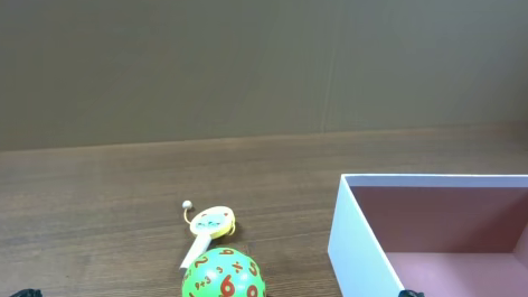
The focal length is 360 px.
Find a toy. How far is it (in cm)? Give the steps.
Position in the image: (224, 285)
Edge pixels: (182, 291), (265, 291)
Span in the image = 265 − 182 = 83 px
Physical span ≈ 6.2 cm
Distance from the camera = focal length × physical span ÷ span in the image = 360 × 6.2 ÷ 83 = 26.9 cm
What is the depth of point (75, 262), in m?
0.364
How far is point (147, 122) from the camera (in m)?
0.608
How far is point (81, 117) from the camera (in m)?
0.588
